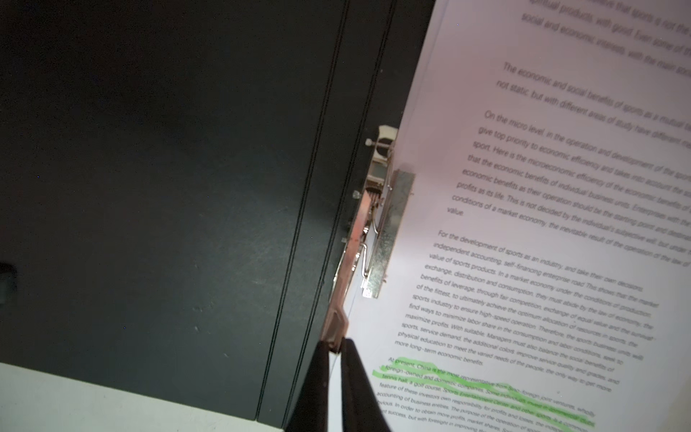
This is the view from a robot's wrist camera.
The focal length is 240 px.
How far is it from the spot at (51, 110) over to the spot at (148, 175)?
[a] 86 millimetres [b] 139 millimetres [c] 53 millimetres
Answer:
[c]
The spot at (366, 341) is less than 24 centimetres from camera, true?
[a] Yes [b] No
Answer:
[a]
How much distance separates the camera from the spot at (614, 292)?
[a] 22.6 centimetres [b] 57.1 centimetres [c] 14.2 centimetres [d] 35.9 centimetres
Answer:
[c]
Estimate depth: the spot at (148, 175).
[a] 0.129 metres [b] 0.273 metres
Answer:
[a]
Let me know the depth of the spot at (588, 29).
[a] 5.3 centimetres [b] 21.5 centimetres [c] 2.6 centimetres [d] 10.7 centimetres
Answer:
[d]
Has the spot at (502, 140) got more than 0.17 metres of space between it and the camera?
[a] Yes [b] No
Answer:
[b]
